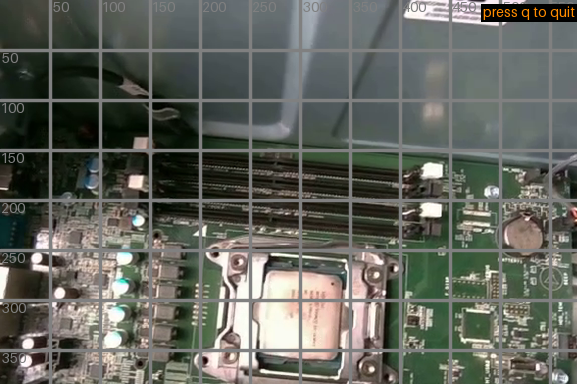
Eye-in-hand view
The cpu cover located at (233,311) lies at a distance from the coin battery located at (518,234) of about 15 cm.
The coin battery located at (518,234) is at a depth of 21 cm.
